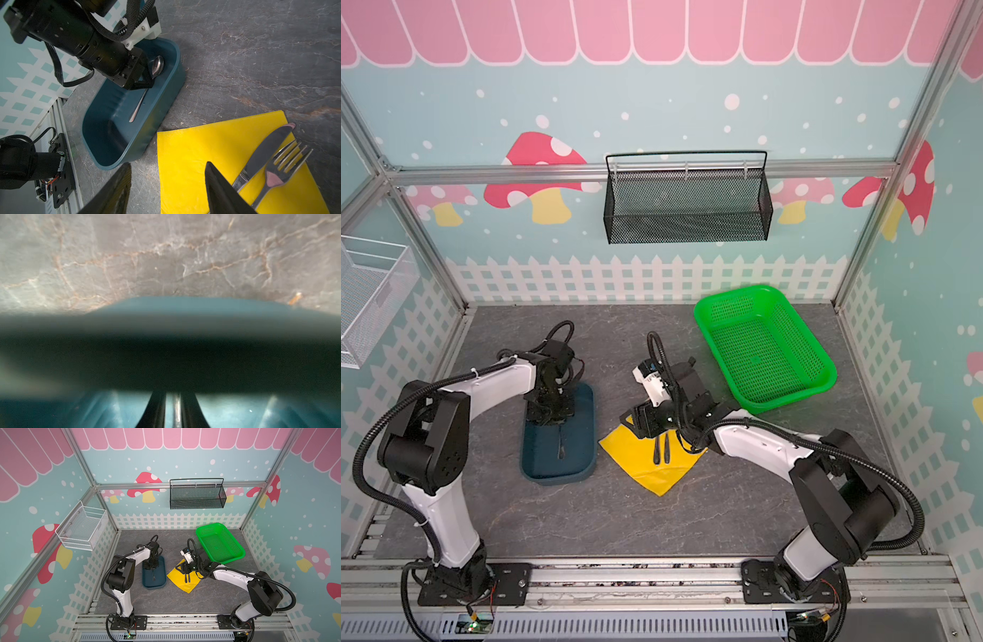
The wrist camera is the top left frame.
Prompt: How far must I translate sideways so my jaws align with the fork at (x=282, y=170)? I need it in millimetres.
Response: 143 millimetres to the right

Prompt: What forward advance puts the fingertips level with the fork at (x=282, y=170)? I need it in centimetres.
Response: 3.3 centimetres

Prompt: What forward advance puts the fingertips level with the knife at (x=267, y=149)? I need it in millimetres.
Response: 52 millimetres

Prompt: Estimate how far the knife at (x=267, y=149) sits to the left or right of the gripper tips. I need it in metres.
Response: 0.135 metres to the right

